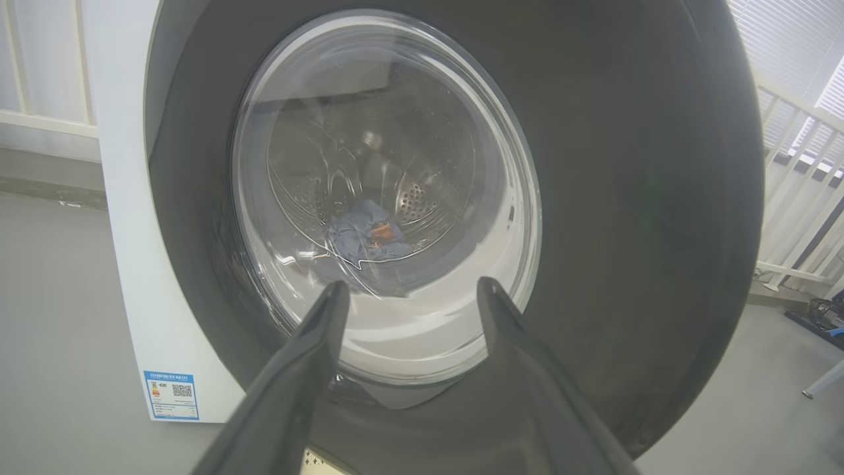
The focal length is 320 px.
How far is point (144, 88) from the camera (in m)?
0.271
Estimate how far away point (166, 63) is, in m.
0.250
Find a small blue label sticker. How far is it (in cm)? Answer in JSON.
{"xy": [171, 390], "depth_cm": 42.5}
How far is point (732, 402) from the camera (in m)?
0.791
